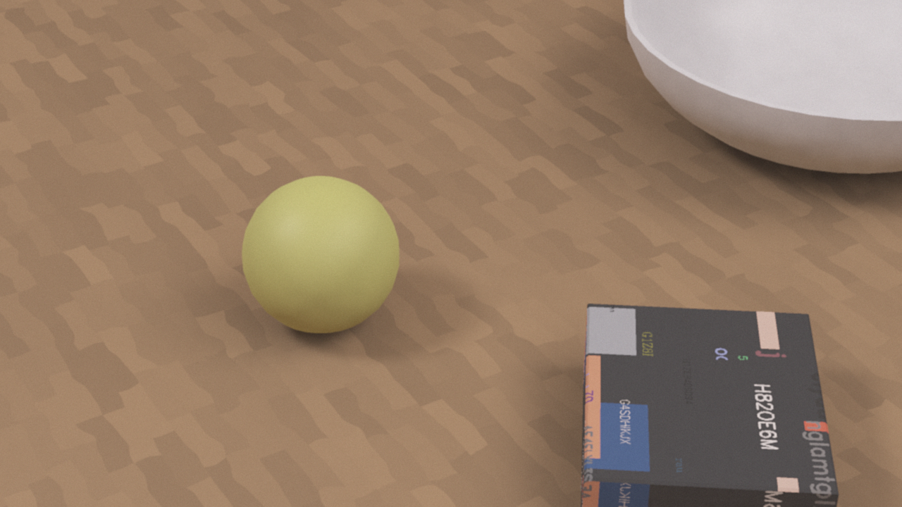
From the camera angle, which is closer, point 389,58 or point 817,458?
point 817,458

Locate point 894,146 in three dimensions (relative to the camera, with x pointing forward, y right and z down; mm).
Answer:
(657, 172, -42)

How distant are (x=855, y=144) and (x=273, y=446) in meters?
0.258

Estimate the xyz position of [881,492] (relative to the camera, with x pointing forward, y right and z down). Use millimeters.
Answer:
(549, 140, 78)

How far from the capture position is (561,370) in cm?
60.2

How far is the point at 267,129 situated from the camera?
0.743 meters

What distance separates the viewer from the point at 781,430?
20.90 inches

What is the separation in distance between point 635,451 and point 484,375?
0.091 metres

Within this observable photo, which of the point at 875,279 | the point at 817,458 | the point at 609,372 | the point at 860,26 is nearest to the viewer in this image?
the point at 817,458

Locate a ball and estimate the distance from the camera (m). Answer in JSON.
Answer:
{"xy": [320, 254], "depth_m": 0.583}

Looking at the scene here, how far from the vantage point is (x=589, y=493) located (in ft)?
1.690

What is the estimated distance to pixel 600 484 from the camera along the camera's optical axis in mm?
513

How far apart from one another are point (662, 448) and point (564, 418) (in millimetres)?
62

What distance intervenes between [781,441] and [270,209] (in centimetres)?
19.4

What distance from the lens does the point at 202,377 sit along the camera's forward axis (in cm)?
59.8

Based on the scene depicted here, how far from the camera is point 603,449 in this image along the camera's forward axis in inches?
20.59

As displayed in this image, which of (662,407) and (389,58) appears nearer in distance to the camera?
(662,407)

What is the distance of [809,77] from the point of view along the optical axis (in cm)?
77.7
